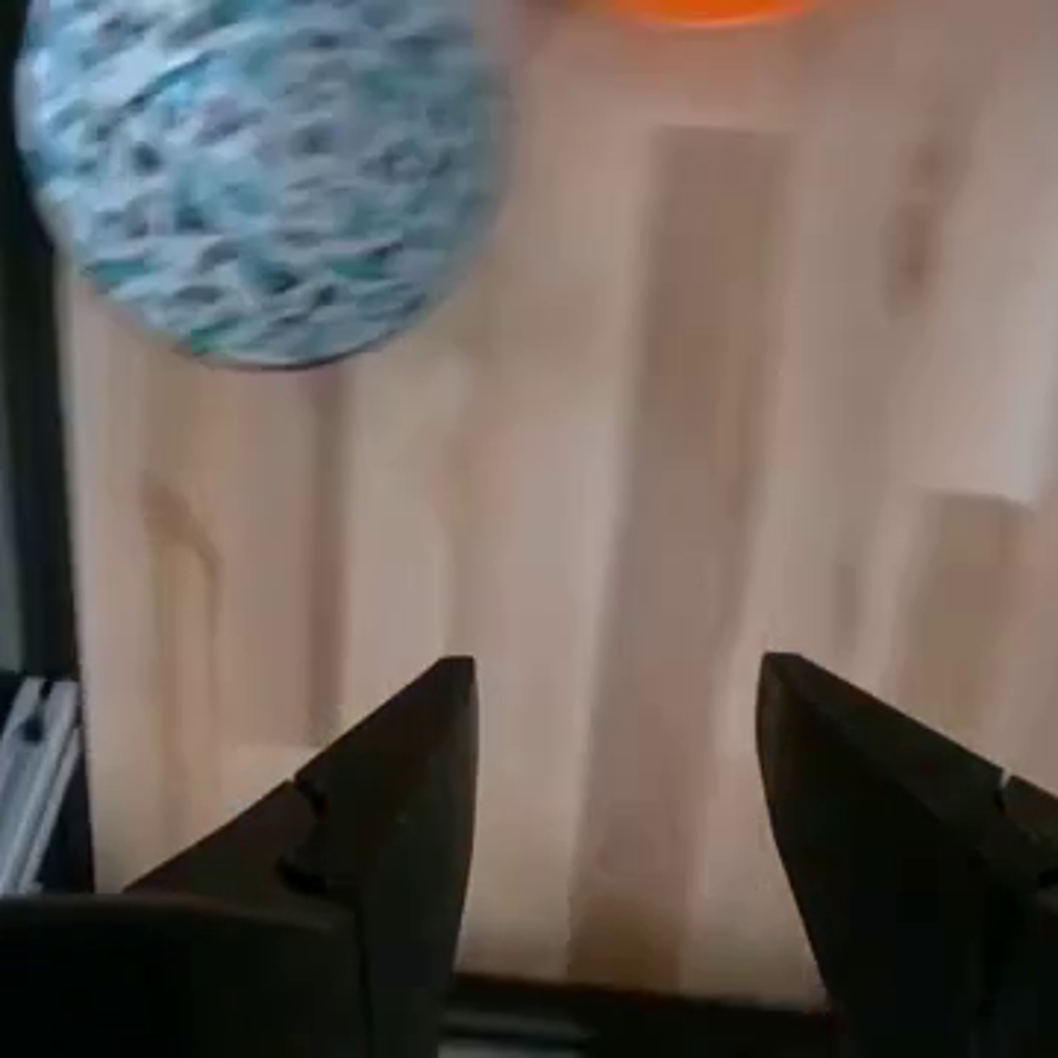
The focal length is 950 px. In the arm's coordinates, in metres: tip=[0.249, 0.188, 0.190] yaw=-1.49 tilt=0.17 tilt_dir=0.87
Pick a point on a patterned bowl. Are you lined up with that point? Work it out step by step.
Patterned bowl: pixel (263, 133)
Going straight down, the gripper lands at: (645, 439)
Offset right in the picture ≈ -0.096 m
Offset up in the picture ≈ 0.084 m
Picture right, in the arm's axes = (cos(yaw), sin(yaw)) = (cos(-1.49), sin(-1.49)) = (0.081, -0.997)
Picture up, in the arm's axes = (-sin(yaw), cos(yaw)) = (0.997, 0.081)
Move = offset right · picture right + offset up · picture up = -0.096 · (0.081, -0.997) + 0.084 · (0.997, 0.081) = (0.076, 0.103) m
New position = tip + move = (0.249, 0.188) + (0.076, 0.103) = (0.325, 0.291) m
Length of the move = √(0.076² + 0.103²) = 0.128 m
Lined up (within 0.02 m)? 0.128 ≥ 0.02, so no
